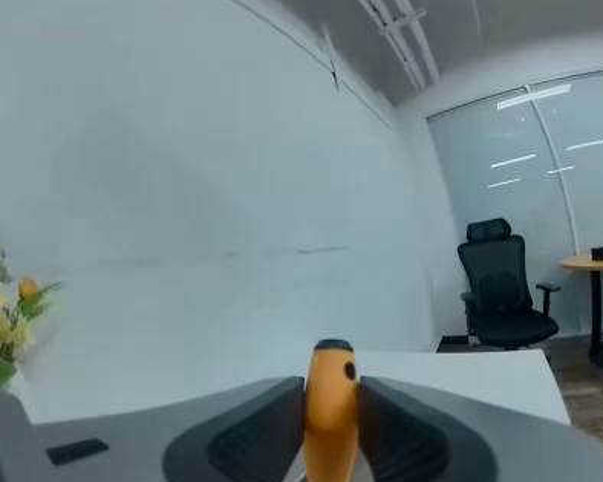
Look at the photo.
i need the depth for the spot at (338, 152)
41.5 inches

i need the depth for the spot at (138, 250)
15.6 inches

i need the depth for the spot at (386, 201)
53.5 inches

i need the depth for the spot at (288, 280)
25.5 inches

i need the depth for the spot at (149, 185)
17.1 inches

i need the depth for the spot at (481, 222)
56.5 inches

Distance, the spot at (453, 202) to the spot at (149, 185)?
88.6 inches

